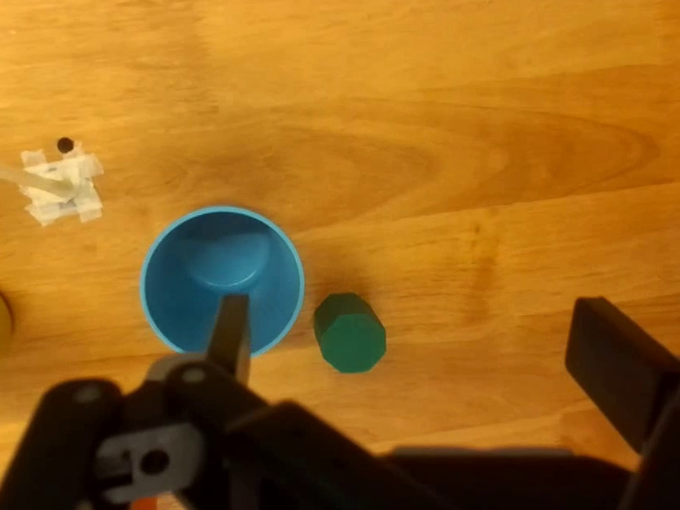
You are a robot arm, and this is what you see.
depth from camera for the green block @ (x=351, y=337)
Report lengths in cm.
34.4 cm
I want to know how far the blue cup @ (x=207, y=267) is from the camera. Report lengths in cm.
35.8 cm
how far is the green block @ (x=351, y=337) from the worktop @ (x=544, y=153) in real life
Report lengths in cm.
16.6 cm
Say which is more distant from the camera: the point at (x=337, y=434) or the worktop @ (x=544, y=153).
the worktop @ (x=544, y=153)
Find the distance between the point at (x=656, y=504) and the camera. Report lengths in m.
0.078 m
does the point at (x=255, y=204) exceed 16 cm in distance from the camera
yes
